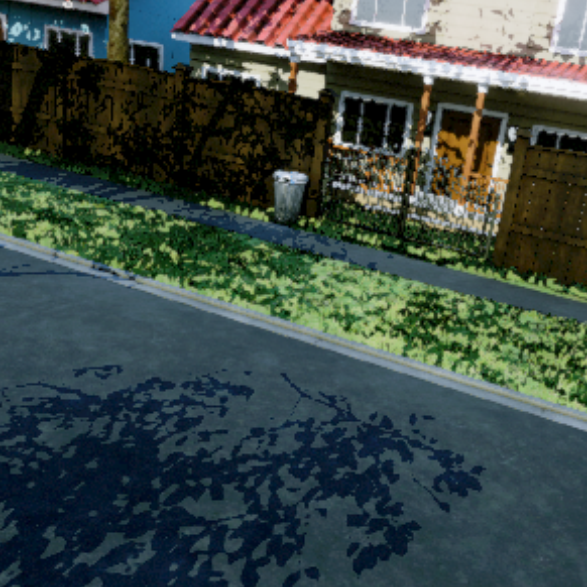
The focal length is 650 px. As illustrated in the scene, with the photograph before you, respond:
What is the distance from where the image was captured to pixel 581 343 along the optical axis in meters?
8.34

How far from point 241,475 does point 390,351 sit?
305 centimetres

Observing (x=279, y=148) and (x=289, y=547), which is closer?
(x=289, y=547)

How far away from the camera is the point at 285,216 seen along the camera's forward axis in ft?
42.0

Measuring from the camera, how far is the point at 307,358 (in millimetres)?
7488

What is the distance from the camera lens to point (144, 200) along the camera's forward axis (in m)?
13.5

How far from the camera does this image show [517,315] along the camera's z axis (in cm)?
926

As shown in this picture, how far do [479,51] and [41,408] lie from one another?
40.2ft

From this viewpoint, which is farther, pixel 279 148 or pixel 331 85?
pixel 331 85

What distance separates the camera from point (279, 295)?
30.4 feet

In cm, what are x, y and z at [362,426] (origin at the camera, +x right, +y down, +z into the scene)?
(68, 126, 612)

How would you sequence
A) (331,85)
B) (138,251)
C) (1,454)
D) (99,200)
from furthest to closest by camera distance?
(331,85)
(99,200)
(138,251)
(1,454)

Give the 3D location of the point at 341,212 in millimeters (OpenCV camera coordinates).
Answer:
(1085, -1723, 13700)

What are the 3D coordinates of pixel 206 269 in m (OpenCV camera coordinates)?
(-1.21, -0.37, 9.85)

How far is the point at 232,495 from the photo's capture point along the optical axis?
5.04m

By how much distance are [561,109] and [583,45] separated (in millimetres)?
1436

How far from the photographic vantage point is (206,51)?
63.1 feet

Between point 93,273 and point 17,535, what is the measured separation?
17.8 ft

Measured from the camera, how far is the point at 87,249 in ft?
33.7

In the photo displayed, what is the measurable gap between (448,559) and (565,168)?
315 inches

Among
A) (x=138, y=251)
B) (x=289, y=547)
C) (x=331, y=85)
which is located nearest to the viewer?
(x=289, y=547)

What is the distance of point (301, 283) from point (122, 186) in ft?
20.9

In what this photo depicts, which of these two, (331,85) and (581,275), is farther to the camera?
(331,85)
